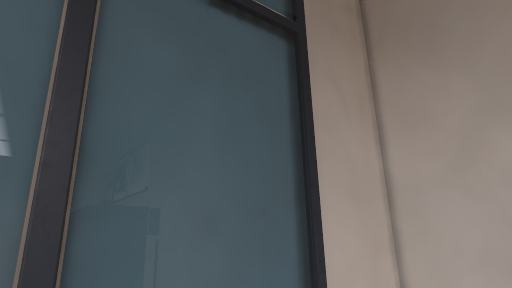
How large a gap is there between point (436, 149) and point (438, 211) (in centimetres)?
22.7

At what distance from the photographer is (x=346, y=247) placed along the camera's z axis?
3.163 ft

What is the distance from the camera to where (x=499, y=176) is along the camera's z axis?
898mm

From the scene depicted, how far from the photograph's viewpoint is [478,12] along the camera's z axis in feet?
3.300

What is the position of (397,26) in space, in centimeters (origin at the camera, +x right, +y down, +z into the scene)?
(62.8, -52.2, 125.2)

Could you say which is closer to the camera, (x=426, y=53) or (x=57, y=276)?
(x=57, y=276)

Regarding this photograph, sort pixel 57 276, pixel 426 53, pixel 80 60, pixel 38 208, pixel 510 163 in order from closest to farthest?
pixel 38 208
pixel 57 276
pixel 80 60
pixel 510 163
pixel 426 53

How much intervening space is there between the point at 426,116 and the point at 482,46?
28.9 cm

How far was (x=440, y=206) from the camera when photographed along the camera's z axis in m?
1.021

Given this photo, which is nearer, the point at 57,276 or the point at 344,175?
the point at 57,276

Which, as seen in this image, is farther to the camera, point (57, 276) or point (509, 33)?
point (509, 33)

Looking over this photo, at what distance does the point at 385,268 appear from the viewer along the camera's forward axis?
3.499ft

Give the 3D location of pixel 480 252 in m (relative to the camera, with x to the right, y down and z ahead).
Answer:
(0.725, 0.351, 0.911)

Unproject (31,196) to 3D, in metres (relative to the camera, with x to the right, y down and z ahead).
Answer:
(-0.401, 0.094, 0.503)

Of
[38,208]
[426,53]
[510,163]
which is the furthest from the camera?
[426,53]

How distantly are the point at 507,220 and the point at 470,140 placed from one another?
0.890ft

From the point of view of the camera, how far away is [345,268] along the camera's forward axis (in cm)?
93.8

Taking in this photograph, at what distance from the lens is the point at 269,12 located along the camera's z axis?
924mm

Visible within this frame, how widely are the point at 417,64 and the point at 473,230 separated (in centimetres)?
65.5

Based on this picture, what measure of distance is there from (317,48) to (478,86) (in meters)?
0.576

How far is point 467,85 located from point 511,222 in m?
0.471

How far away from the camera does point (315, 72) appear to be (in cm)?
108.5

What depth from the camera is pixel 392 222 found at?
1.154 metres
